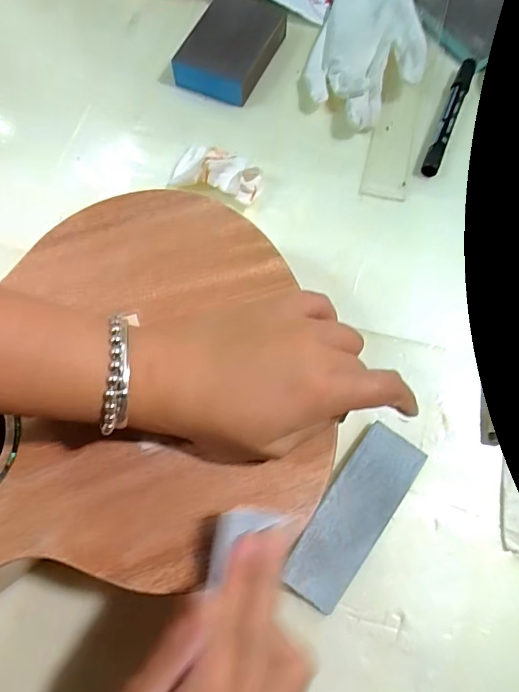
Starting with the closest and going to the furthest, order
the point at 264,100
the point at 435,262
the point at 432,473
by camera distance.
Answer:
the point at 432,473 < the point at 435,262 < the point at 264,100

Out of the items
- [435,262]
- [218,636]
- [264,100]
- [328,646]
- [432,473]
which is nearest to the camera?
[218,636]

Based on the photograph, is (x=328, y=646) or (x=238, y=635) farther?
(x=328, y=646)

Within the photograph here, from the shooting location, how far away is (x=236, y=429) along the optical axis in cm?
21.3

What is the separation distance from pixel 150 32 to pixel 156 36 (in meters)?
0.015

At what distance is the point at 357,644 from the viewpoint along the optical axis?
28.2 cm

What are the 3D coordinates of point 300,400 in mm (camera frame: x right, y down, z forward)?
(19, 25, 213)

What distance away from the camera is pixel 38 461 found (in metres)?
0.244

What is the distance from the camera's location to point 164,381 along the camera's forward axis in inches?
8.33

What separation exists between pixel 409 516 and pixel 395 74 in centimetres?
36.6

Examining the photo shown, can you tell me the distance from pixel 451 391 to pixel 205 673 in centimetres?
23.6

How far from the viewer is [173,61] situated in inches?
16.16

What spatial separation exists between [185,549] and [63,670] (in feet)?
0.453

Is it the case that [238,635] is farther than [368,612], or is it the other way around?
[368,612]

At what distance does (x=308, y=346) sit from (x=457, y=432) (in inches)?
6.33

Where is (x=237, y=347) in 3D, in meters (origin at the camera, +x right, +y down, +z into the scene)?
(-0.011, 0.001, 0.225)

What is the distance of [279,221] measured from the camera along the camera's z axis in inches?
14.68

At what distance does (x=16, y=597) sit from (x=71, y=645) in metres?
0.046

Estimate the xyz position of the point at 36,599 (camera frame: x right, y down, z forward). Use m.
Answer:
(-0.142, 0.162, 0.292)

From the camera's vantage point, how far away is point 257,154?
1.285 feet

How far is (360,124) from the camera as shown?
394mm

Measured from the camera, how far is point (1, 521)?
9.25 inches

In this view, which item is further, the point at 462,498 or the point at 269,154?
the point at 269,154
